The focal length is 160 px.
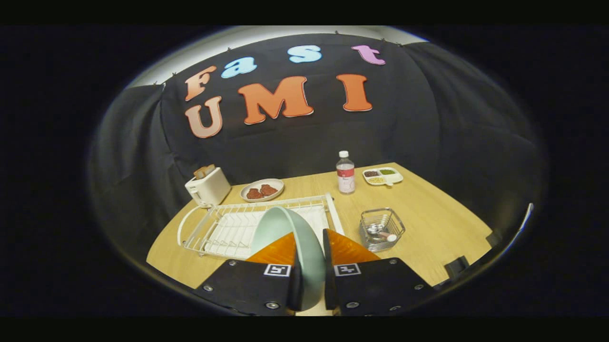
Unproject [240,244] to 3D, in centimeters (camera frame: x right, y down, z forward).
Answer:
(-18.4, 21.5, 36.6)

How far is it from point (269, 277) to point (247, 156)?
29.49 inches

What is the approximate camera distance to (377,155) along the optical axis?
73.9cm

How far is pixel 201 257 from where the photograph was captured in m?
0.302

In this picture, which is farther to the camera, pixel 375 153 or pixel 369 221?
pixel 375 153

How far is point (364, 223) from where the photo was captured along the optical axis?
0.317m

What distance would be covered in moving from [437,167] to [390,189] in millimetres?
601

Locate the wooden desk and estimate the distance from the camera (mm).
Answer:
(428, 223), 318 mm

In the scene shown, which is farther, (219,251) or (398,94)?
(398,94)

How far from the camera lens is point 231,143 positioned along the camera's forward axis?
698 mm

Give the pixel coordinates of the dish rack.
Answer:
(224, 228)

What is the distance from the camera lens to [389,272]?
5.8cm

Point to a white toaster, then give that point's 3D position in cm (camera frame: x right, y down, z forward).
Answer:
[208,186], at (-40.1, 4.2, 53.8)

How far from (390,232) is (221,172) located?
2.332 feet

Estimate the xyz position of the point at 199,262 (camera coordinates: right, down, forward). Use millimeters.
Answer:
(-294, 268, 282)

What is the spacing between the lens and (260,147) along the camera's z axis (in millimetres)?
712

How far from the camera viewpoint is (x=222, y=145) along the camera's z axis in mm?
701

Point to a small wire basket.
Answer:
(382,229)

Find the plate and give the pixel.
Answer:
(309,247)

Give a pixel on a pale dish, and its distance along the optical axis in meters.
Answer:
[262,190], 0.639 meters

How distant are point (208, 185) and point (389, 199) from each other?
0.685 meters

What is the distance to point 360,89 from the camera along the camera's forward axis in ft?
1.908

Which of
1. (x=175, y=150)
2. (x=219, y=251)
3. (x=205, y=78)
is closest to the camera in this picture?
(x=219, y=251)
